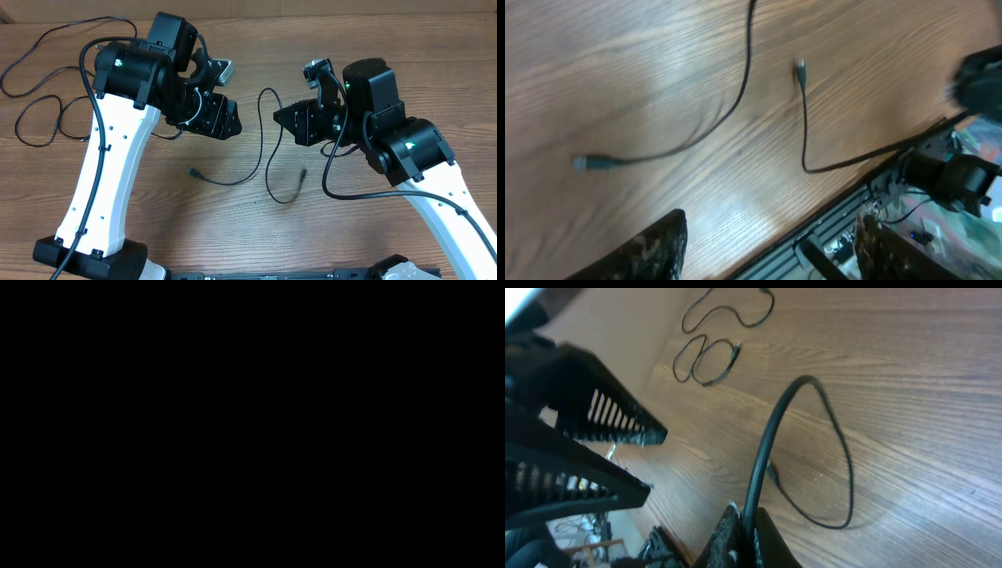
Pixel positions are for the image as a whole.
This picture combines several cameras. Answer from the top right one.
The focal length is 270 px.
Projected onto the approach axis, the distance from the fingertips to the metal rail at column 842, row 221 comes to 29.3 cm.
Aligning the TCP with the metal rail at column 842, row 221 requires a shift to the right.
